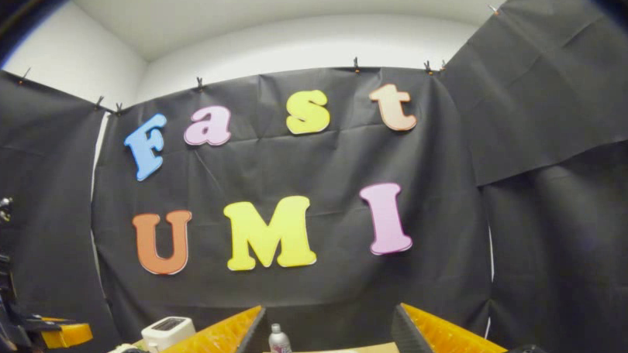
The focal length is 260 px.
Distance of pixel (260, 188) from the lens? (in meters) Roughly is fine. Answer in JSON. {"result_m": 1.06}
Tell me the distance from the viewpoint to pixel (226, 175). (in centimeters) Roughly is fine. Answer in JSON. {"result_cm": 107}
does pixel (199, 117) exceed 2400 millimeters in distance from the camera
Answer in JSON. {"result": false}
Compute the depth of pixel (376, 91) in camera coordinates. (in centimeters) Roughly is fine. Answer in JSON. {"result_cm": 121}
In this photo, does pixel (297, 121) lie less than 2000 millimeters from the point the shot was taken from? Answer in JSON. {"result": true}
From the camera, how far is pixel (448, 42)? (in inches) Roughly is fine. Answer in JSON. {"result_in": 83}
